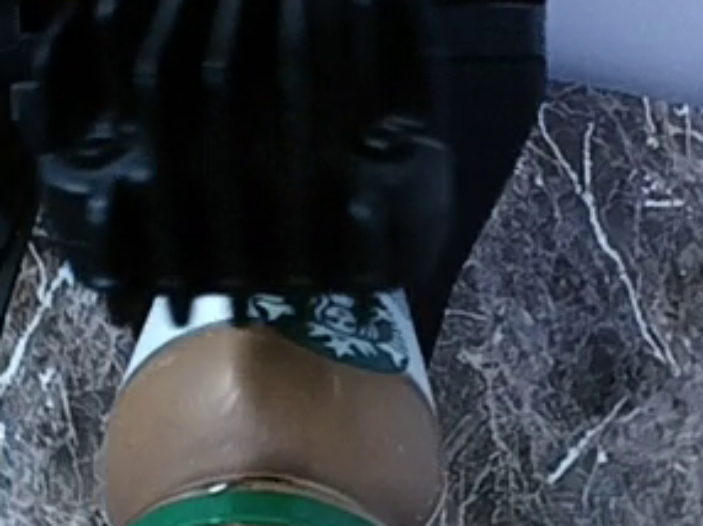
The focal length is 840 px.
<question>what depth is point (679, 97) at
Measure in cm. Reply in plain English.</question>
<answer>The estimated depth of point (679, 97) from the camera is 77.2 cm.</answer>
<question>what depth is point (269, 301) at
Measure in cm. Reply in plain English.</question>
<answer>The estimated depth of point (269, 301) from the camera is 10.8 cm.</answer>
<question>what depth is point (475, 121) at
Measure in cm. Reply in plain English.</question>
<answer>The estimated depth of point (475, 121) from the camera is 14.0 cm.</answer>
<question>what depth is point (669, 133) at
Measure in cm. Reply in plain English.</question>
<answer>The estimated depth of point (669, 133) from the camera is 68.7 cm.</answer>
